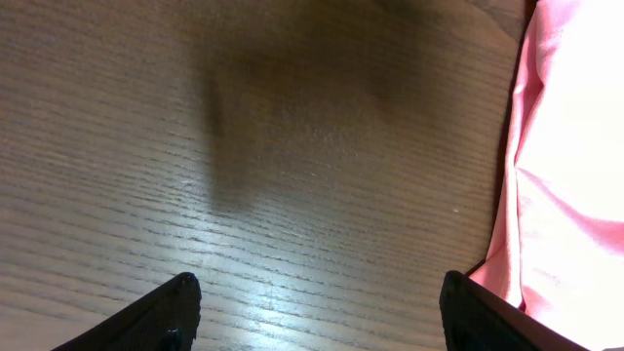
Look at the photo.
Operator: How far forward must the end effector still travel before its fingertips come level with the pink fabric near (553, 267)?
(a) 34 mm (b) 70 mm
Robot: b
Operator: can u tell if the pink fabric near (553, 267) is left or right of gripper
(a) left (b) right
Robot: b
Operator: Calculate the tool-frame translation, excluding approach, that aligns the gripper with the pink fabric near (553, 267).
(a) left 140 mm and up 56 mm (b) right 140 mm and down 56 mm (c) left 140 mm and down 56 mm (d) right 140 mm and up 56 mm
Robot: b
